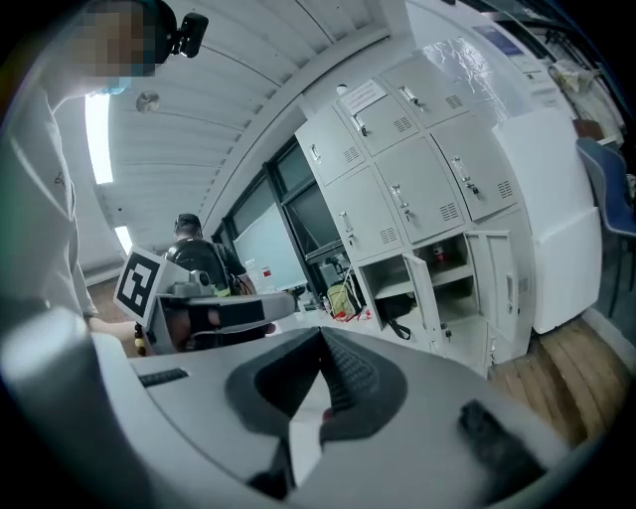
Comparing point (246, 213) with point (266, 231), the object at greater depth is point (246, 213).
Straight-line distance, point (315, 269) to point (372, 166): 1.5 m.
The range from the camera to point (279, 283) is 2.4 m.
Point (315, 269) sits 2.0 m from the camera.
